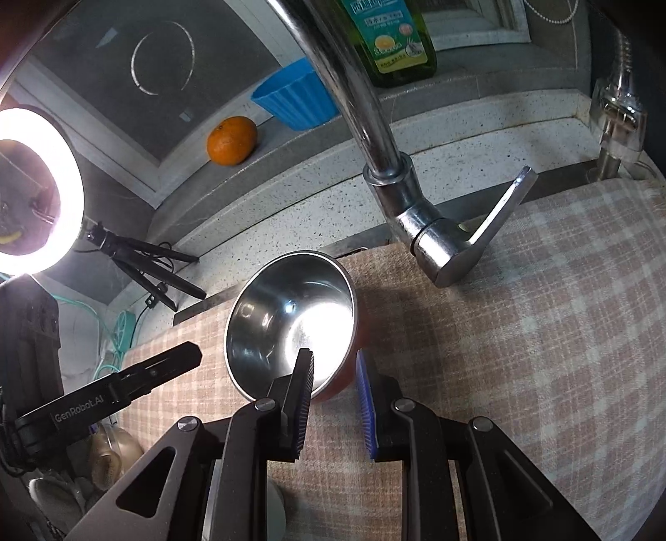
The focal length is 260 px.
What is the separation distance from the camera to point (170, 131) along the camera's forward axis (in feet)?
1.040

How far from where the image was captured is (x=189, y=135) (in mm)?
333

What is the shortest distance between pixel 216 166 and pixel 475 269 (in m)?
0.386

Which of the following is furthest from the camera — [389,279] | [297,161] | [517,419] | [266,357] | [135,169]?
[135,169]

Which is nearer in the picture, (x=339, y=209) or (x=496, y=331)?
(x=496, y=331)

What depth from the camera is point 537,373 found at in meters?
0.127

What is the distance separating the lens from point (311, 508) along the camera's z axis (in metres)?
0.154

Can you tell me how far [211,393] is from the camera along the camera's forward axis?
0.244 metres

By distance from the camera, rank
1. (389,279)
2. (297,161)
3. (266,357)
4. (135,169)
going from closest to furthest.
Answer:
1. (266,357)
2. (389,279)
3. (297,161)
4. (135,169)

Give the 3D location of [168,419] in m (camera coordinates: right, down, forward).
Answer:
(-0.226, 0.177, 0.264)

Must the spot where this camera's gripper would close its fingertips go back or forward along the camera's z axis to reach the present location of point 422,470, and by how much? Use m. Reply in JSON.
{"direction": "back", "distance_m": 0.079}

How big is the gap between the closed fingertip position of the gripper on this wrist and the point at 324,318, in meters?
0.048

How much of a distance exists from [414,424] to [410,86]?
1.046ft

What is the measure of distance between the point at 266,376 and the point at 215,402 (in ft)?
0.382

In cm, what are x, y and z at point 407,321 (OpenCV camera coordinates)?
(5.4, 2.4, 18.5)

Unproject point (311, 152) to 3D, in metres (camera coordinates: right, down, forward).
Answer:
(-0.029, -0.170, 0.289)

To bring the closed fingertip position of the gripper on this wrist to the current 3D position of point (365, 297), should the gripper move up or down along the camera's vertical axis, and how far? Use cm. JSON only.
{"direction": "up", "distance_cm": 3.0}

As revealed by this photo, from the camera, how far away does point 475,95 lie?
0.212 m

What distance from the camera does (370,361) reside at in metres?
0.108

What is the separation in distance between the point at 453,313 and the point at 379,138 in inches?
5.02

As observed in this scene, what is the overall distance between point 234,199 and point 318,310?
25.2 centimetres

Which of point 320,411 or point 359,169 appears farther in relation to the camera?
point 359,169

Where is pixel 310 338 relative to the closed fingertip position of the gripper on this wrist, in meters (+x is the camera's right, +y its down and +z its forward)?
(-0.017, -0.003, 0.046)

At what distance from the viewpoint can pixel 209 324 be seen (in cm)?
28.8

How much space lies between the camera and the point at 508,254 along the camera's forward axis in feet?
0.543

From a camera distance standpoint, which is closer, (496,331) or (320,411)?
(496,331)

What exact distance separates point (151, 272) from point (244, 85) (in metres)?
0.316
